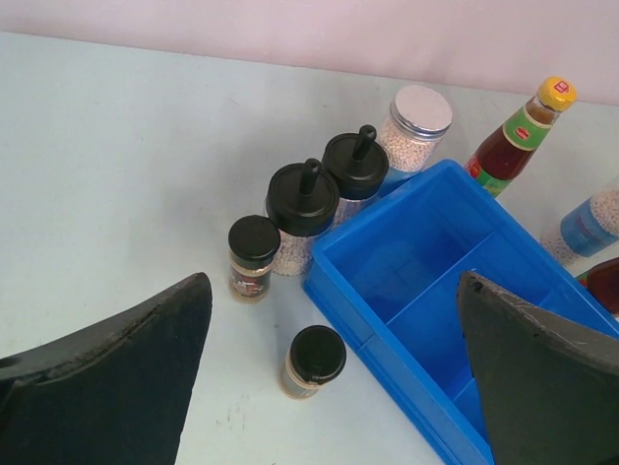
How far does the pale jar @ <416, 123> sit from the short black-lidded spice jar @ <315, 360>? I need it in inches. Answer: ~8.6 inches
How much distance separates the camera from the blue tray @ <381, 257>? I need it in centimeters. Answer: Roughly 46.3 centimeters from the viewpoint.
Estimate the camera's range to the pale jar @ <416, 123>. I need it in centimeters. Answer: The camera is 36.9 centimeters from the pale jar @ <416, 123>.
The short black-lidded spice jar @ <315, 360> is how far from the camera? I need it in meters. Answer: Somewhere near 0.299 meters.
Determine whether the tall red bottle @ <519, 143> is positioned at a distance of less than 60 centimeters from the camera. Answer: Yes.
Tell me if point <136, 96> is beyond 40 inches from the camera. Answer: No.
